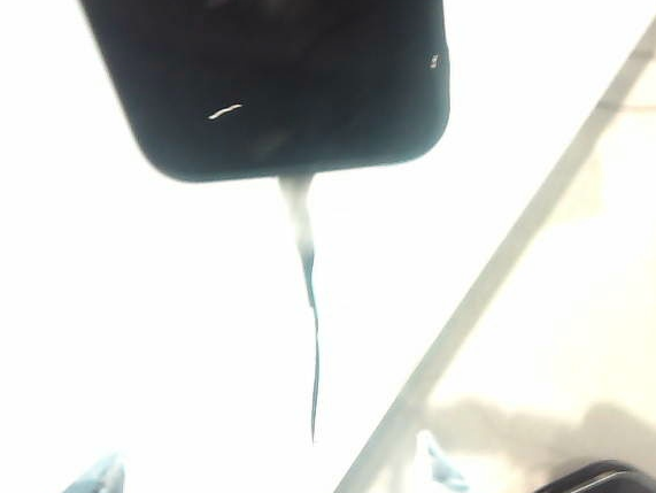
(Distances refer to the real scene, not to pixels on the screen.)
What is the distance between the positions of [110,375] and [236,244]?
113mm

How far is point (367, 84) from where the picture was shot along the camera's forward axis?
0.357m

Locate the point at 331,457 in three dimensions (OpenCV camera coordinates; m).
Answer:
(0.002, 0.115, 0.285)

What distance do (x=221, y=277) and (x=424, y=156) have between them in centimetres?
15.9

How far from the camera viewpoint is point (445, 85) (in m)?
0.376

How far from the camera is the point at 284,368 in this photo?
311 millimetres

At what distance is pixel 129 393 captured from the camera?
321 mm

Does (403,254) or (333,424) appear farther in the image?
(403,254)

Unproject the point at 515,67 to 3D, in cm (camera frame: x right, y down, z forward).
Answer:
(13.2, -12.7, 37.2)

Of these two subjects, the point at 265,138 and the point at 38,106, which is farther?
the point at 38,106

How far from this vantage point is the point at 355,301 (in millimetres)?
320

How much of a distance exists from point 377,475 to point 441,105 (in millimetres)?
246

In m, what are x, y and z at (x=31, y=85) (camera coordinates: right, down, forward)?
(-0.256, -0.139, 0.451)

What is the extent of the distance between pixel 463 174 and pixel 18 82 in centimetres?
38.8

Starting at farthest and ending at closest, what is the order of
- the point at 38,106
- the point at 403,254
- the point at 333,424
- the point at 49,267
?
1. the point at 38,106
2. the point at 49,267
3. the point at 403,254
4. the point at 333,424

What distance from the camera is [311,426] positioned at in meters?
0.294

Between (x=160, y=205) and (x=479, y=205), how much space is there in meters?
0.221

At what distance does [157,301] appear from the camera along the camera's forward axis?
0.343m

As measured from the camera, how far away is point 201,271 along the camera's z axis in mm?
347

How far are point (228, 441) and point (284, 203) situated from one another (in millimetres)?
155

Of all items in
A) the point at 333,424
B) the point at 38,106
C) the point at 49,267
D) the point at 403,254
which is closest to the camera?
the point at 333,424

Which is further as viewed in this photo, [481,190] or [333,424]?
[481,190]

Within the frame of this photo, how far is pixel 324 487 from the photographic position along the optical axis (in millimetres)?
280
